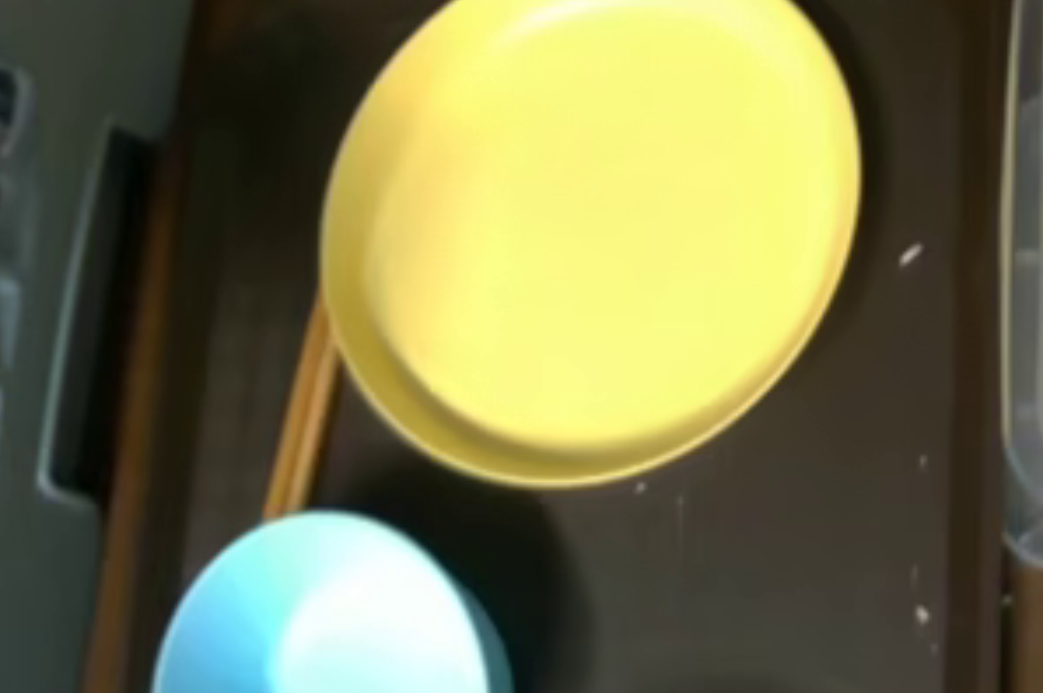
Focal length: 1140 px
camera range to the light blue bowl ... 15.4 inches.
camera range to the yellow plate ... 15.1 inches.
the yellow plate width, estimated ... 7.3 inches.
